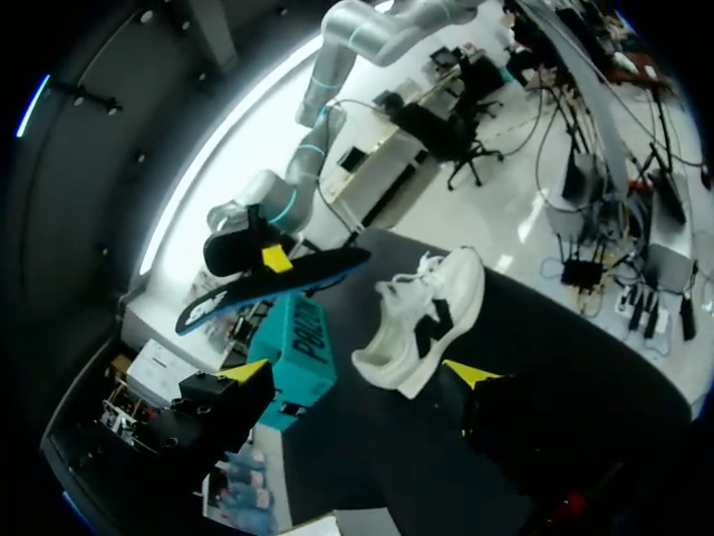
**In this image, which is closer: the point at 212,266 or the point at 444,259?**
point at 212,266

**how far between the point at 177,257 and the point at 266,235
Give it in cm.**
359.8

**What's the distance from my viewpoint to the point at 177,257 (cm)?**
281.9

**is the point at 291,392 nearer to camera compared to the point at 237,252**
Nope

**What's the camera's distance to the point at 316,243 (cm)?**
323.6

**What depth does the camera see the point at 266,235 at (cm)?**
33.6

